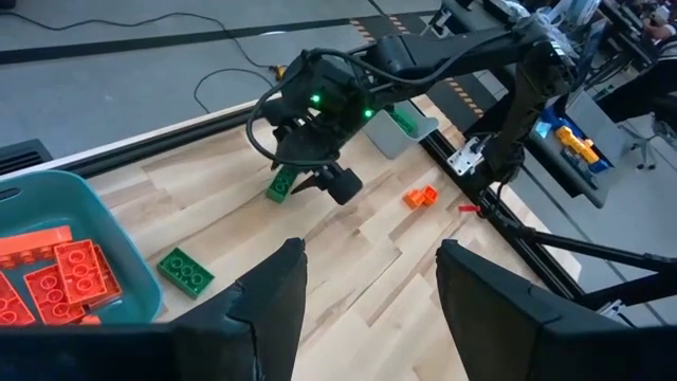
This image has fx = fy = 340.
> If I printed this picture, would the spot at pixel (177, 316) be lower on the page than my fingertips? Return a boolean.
true
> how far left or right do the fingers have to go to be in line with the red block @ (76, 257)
left: 0.30 m
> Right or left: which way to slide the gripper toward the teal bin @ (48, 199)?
left
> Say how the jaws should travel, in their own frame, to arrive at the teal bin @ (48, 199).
left: 0.34 m, down: 0.08 m, forward: 0.26 m
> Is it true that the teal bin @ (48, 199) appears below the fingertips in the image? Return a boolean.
false
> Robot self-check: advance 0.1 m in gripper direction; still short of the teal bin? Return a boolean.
true
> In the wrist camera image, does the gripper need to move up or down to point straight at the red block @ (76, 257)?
down
